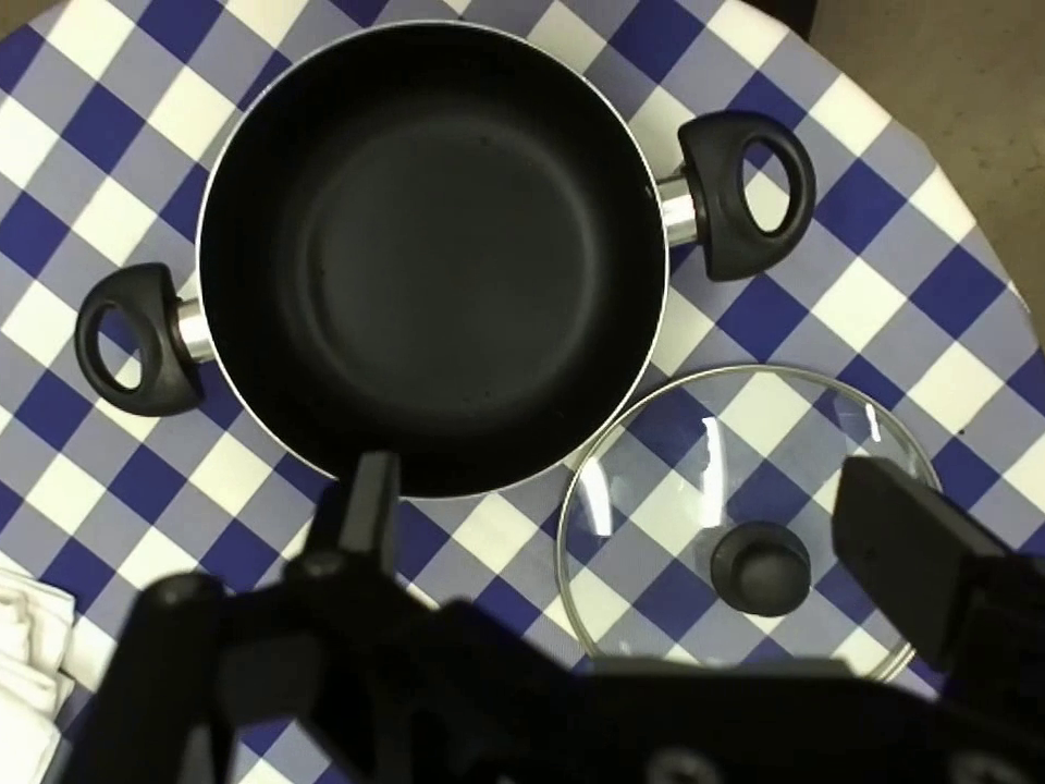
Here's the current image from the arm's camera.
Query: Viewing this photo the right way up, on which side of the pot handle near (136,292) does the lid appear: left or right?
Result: Right
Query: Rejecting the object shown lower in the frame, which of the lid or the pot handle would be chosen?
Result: The pot handle
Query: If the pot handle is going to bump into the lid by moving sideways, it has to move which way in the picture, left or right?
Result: Right
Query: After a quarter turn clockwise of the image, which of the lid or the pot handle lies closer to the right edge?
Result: The pot handle
